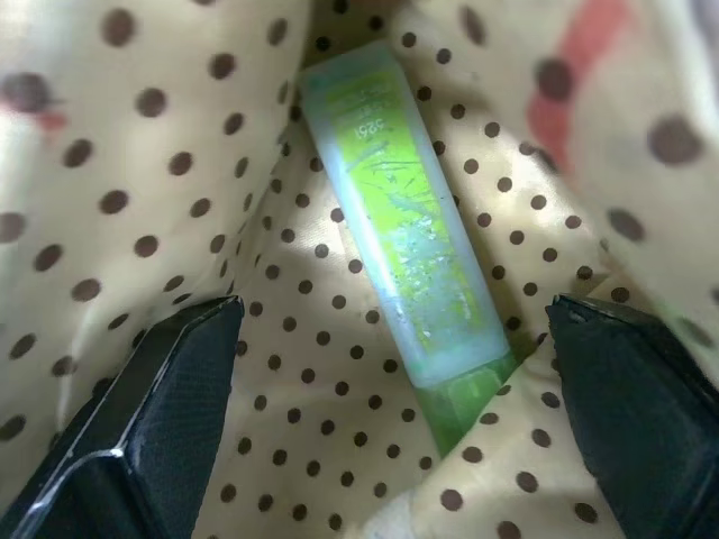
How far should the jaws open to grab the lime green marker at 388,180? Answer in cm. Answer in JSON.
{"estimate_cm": 2.5}

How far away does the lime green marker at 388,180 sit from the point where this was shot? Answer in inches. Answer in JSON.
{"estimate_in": 4.1}

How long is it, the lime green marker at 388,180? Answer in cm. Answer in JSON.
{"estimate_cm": 9.0}

